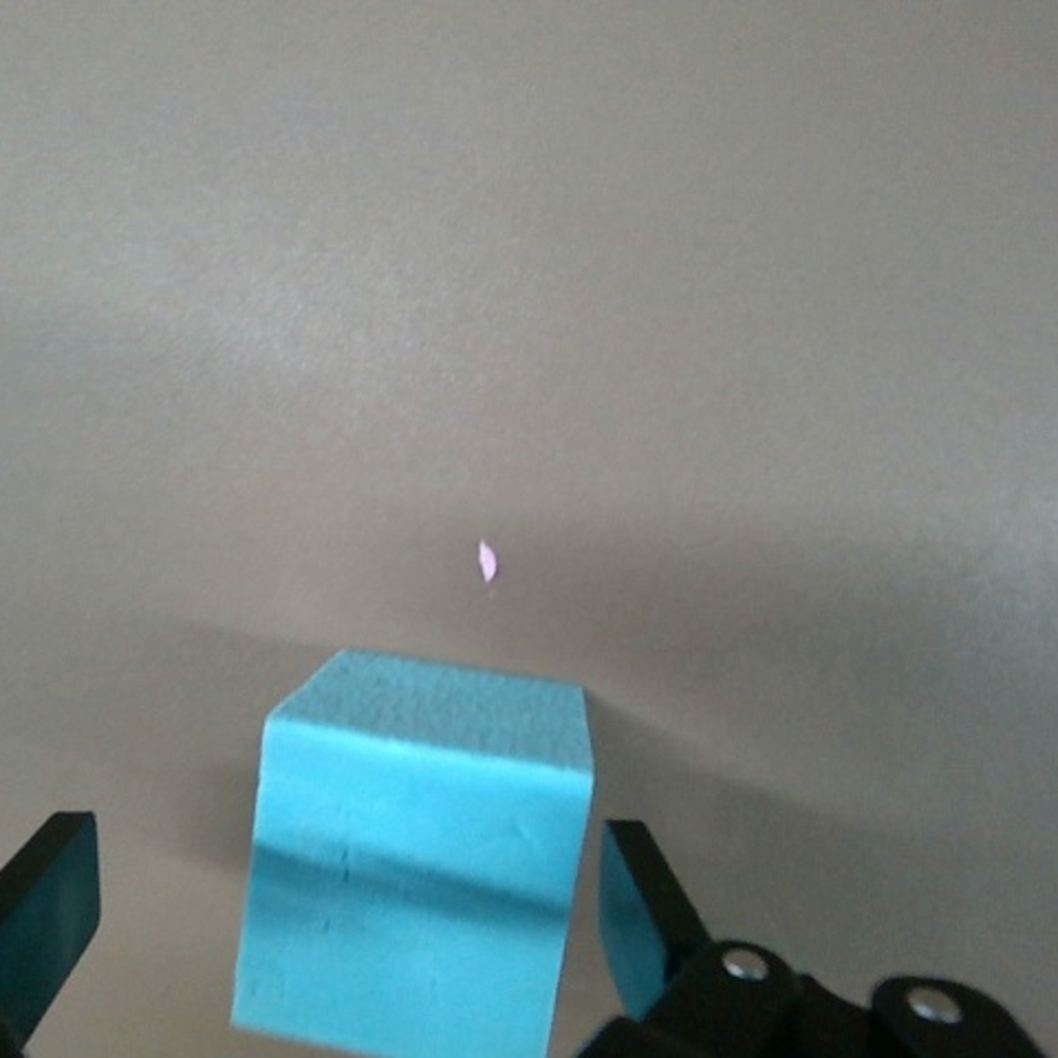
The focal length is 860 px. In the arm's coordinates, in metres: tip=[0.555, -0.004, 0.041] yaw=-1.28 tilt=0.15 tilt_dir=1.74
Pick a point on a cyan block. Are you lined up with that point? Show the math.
Cyan block: at (424, 783)
Going straight down, the gripper lands at: (350, 861)
Error right in the image ~ 0.016 m
Error up in the image ~ 0.020 m
Image right, in the arm's axes = (cos(yaw), sin(yaw)) = (cos(-1.28), sin(-1.28)) = (0.287, -0.958)
Image up, in the arm's axes = (-sin(yaw), cos(yaw)) = (0.958, 0.287)
Move = error right * image right + error up * image up = 0.016 * (0.287, -0.958) + 0.020 * (0.958, 0.287) = (0.024, -0.010) m
New position = tip + move = (0.555, -0.004) + (0.024, -0.010) = (0.579, -0.014) m
Length of the move = sqrt(0.024**2 + (-0.010)**2) = 0.026 m
Lined up (within 0.02 m)? 0.026 >= 0.02, so no
